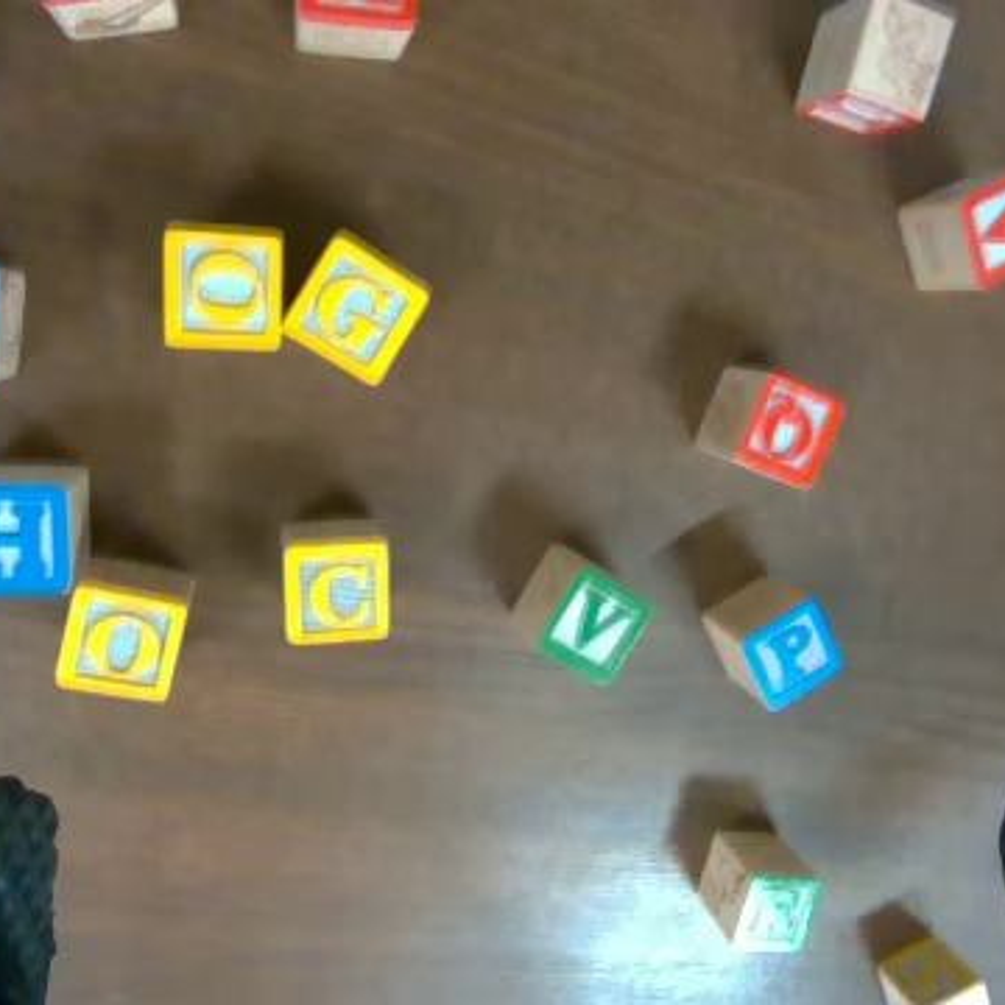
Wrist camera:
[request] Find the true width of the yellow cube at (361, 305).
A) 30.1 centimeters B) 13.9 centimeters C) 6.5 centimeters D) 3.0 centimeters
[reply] D
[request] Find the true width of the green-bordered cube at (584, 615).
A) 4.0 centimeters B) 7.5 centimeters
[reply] A
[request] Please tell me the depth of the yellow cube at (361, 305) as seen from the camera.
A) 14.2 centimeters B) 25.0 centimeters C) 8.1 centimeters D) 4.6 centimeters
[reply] B
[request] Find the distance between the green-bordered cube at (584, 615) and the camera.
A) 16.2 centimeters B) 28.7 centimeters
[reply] B
